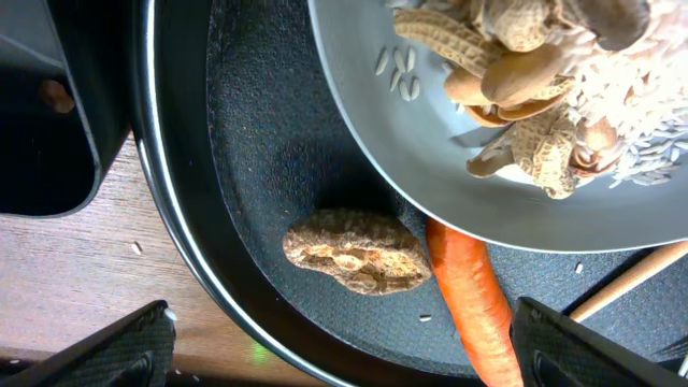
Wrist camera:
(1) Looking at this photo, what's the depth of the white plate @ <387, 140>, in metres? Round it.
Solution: 0.11 metres, roughly.
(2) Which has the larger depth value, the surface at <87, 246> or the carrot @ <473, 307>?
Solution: That would be the surface at <87, 246>.
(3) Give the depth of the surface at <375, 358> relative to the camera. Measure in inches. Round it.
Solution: 8 inches, roughly.
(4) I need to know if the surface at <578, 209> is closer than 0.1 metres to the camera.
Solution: no
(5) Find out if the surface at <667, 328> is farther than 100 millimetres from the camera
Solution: yes
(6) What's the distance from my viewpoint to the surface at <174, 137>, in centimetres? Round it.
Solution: Its depth is about 11 centimetres.
